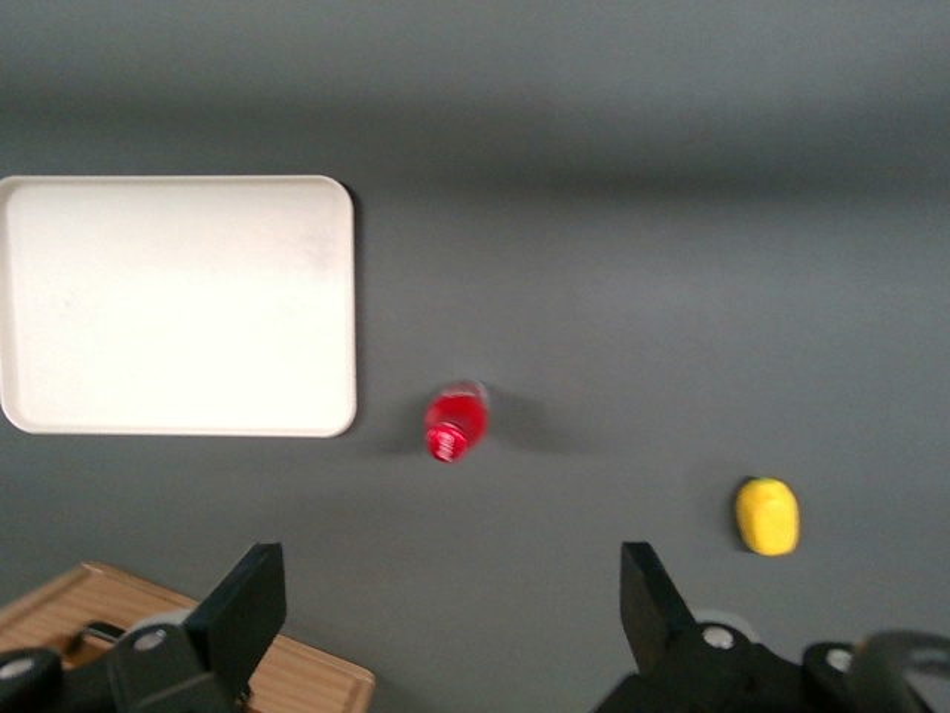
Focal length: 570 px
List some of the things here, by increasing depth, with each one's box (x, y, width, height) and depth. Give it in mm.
1. red bottle: [425, 380, 63, 82], 445 mm
2. yellow lemon: [736, 478, 64, 78], 560 mm
3. wooden box: [0, 564, 374, 149], 565 mm
4. white rectangular tray: [0, 177, 356, 260], 594 mm

